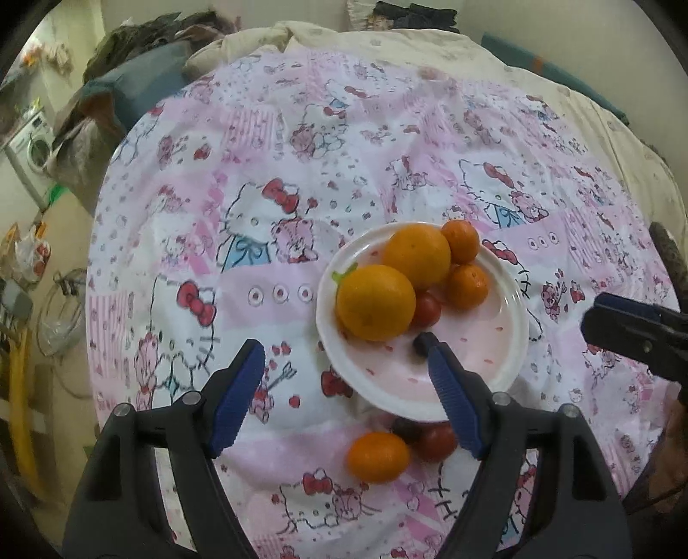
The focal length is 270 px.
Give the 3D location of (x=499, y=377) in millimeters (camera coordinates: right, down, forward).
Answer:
(130, 86, 185)

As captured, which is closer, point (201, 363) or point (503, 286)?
point (201, 363)

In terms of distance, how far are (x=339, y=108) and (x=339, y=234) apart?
27.6cm

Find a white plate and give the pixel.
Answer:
[486, 373]

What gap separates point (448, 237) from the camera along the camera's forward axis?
0.237 metres

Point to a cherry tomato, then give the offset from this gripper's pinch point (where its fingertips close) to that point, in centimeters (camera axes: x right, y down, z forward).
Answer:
[436, 442], offset (6.7, 8.9, 3.0)

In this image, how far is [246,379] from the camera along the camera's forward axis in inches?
3.58

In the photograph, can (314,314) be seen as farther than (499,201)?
No

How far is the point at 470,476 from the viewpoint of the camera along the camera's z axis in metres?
0.156

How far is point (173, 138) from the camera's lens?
0.979 feet

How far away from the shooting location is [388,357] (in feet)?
0.714

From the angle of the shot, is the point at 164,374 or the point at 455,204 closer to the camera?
the point at 164,374

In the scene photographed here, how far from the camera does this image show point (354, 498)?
0.152m

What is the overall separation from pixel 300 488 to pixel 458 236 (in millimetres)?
256

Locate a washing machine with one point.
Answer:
(30, 151)

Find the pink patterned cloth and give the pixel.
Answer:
[301, 172]

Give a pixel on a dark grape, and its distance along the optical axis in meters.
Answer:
(406, 430), 0.175 meters

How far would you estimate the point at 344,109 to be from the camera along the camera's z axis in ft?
1.275

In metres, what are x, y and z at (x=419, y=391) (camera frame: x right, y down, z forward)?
(0.061, 0.094, 0.196)

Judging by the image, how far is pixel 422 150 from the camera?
0.361m

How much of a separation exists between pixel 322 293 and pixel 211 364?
0.113 m

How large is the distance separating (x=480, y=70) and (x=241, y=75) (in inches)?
34.63
